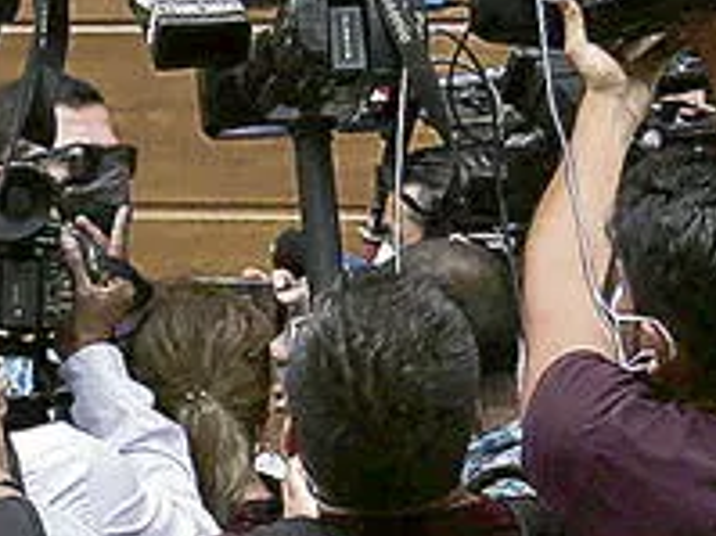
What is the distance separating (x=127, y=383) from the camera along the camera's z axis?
373 centimetres

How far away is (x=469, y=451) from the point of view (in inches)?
125

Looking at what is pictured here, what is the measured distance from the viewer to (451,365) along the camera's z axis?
2871 mm

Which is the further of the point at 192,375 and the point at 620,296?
the point at 192,375

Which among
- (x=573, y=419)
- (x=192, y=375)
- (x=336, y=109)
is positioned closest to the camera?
(x=573, y=419)

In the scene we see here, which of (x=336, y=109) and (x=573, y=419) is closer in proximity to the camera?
(x=573, y=419)

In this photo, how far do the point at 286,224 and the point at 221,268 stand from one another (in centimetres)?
17

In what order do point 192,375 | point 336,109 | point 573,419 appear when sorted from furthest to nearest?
point 192,375, point 336,109, point 573,419

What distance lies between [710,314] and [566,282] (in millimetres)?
252

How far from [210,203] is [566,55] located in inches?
105

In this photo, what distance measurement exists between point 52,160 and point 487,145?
59cm

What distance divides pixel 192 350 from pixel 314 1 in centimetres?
101

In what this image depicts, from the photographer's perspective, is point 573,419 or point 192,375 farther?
point 192,375

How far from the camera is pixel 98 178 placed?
3.76 metres

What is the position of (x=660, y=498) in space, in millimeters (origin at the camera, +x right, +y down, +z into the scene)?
(297, 228, 2766)

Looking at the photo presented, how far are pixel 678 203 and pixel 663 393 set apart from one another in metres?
0.20

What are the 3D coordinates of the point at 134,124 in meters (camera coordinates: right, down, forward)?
(-0.47, -0.31, 5.89)

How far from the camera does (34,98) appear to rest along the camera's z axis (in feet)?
11.4

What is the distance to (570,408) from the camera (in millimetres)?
2823

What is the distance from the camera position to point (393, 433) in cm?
285

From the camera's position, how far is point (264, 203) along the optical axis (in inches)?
231

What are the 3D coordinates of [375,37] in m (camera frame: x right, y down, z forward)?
(0.02, -0.27, 3.31)

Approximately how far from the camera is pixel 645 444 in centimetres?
278
